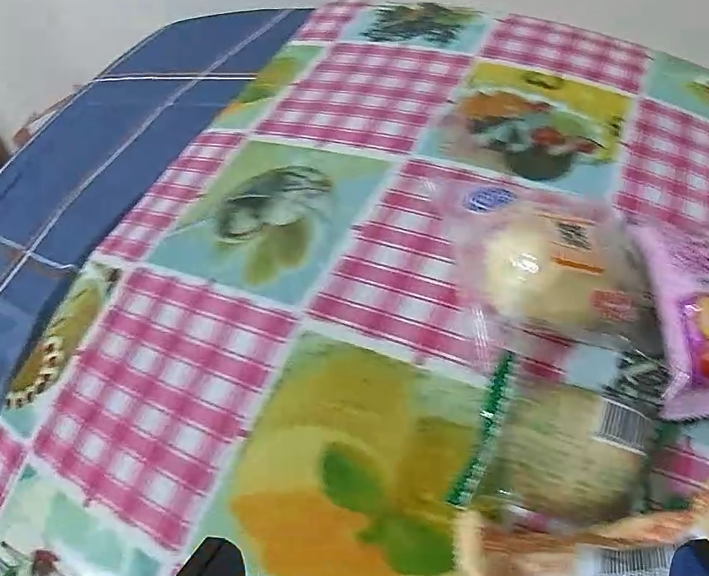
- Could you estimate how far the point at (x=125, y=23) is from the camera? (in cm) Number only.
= 63.7
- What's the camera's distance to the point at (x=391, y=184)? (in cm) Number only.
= 29.6
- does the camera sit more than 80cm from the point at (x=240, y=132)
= no
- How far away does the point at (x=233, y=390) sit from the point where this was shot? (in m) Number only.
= 0.232
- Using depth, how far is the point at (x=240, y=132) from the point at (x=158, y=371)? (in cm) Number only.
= 19.4
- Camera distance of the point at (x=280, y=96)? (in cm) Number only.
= 38.1
